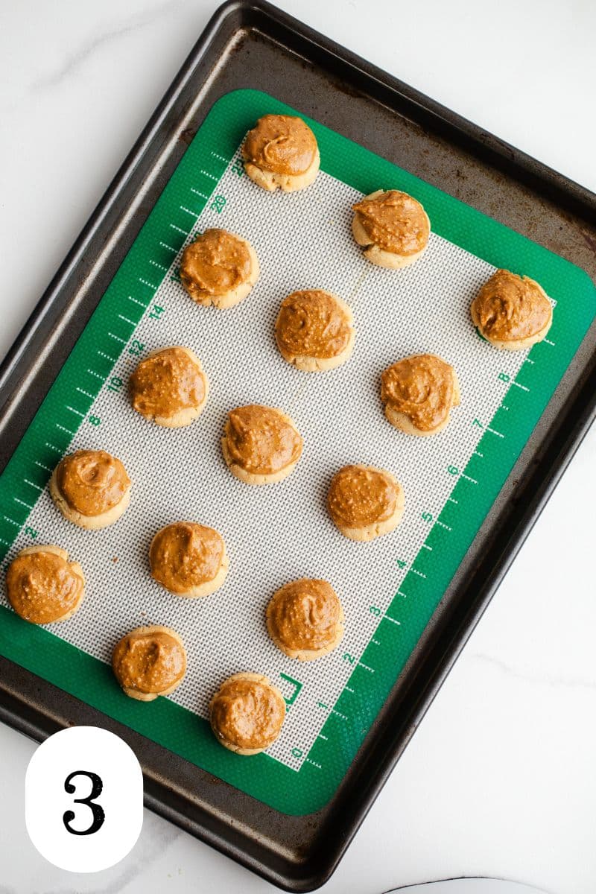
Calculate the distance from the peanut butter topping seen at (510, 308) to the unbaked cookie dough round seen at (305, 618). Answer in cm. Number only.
17.5
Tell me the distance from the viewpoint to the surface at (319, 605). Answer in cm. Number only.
50.5
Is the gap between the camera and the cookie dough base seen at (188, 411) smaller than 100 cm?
yes
